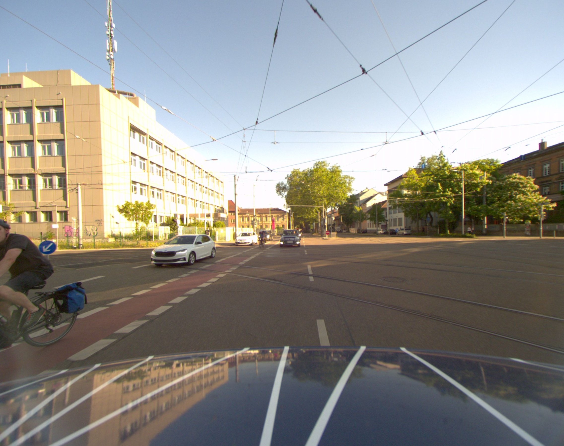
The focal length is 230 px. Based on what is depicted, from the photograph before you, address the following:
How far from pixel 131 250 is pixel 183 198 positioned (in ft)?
122

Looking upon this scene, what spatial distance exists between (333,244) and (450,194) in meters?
26.5

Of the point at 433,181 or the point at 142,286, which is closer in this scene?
the point at 142,286

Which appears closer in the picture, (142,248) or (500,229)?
(142,248)

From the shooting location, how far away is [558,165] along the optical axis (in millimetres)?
40438

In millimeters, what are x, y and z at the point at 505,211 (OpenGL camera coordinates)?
(32792, 1705, -32514)

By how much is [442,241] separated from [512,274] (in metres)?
17.7

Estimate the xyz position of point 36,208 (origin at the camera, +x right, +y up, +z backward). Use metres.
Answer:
(-34.45, 2.01, -32.70)

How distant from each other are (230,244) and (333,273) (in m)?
17.9

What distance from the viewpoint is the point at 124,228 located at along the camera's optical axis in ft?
107

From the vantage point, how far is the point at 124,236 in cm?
3273

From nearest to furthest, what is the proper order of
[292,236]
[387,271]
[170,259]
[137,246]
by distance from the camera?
1. [387,271]
2. [170,259]
3. [292,236]
4. [137,246]

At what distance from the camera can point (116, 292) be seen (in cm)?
656

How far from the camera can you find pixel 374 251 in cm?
1439

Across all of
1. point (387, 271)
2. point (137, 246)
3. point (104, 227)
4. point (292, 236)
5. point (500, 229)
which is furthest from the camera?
point (500, 229)

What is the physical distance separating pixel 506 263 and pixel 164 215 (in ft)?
163

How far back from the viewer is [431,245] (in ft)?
60.5

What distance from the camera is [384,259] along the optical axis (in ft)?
35.9

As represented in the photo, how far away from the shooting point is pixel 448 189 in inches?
1365

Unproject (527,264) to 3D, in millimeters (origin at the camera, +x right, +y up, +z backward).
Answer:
(10007, -1681, -8884)

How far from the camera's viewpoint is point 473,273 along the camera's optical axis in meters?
7.41

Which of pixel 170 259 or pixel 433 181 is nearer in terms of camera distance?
pixel 170 259

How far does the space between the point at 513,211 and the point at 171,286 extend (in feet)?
145
